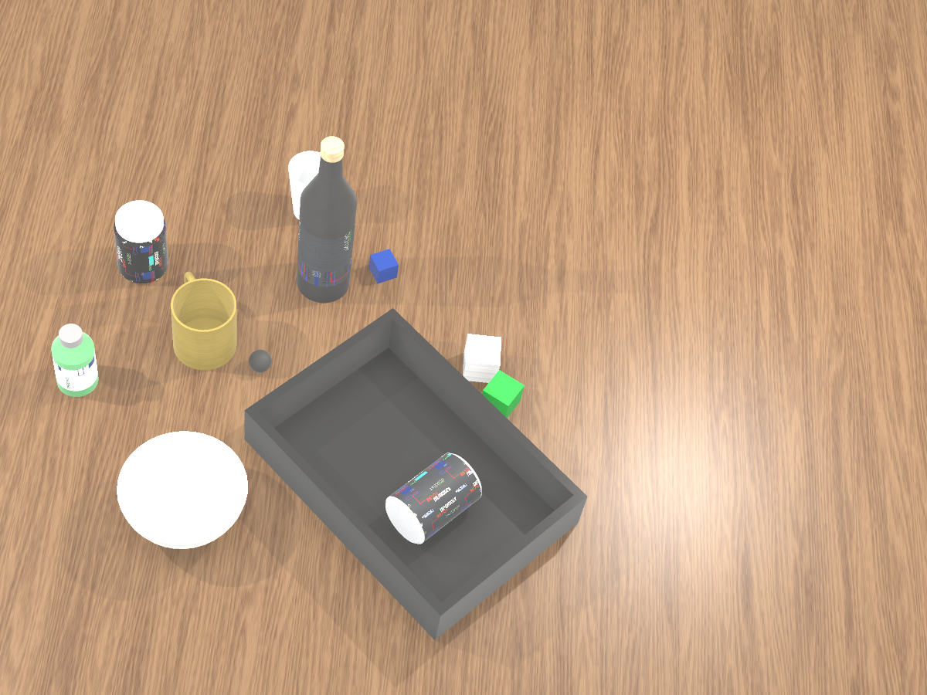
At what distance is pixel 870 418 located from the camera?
2371 millimetres

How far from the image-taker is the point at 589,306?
2424mm

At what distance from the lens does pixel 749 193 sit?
2577 millimetres

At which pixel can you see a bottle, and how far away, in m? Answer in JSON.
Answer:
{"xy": [74, 361], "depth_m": 2.181}

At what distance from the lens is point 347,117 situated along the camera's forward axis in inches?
101.24

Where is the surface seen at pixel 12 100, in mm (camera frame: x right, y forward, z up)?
(-679, 2517, 372)

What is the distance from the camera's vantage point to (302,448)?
88.15 inches

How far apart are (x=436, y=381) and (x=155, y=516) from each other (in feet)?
1.376

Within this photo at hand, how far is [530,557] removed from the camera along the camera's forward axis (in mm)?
2170

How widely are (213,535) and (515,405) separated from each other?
1.544 ft

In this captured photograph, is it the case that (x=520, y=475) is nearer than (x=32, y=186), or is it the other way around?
(x=520, y=475)

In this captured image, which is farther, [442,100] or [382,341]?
[442,100]

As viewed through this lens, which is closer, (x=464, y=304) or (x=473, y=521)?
(x=473, y=521)

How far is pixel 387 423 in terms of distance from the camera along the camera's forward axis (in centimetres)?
227.5

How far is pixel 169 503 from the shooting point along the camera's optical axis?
217.1 cm

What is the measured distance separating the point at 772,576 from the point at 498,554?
0.367 meters

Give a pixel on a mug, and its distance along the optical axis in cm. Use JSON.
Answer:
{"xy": [204, 323], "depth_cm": 233.0}

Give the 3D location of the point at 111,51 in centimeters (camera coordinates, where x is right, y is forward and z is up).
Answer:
(-54.6, 259.3, 46.0)

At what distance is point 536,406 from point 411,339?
20.1 cm
